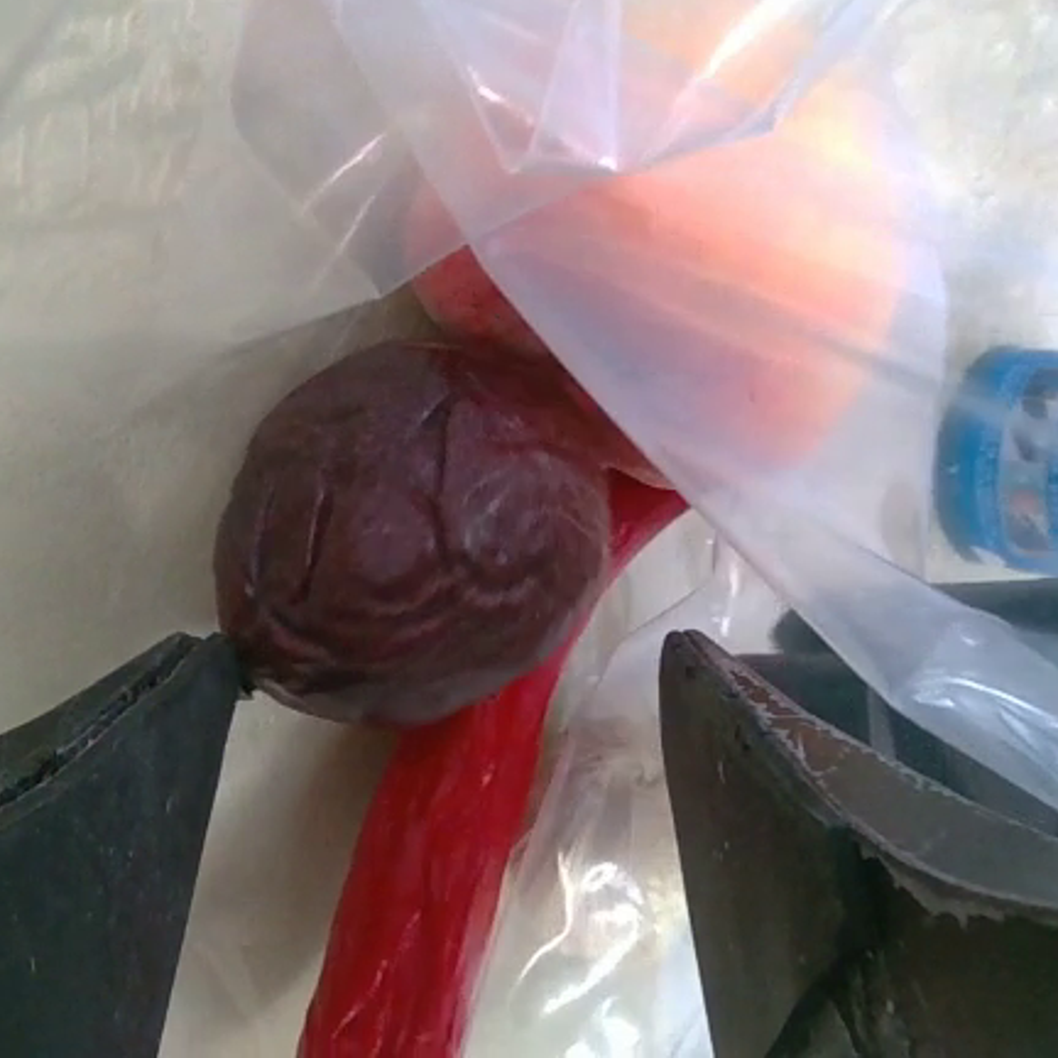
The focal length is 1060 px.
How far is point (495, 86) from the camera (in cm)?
19.6
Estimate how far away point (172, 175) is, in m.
0.164
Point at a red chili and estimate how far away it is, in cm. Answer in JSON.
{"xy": [459, 851], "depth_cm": 17.8}
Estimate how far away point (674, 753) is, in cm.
13.7
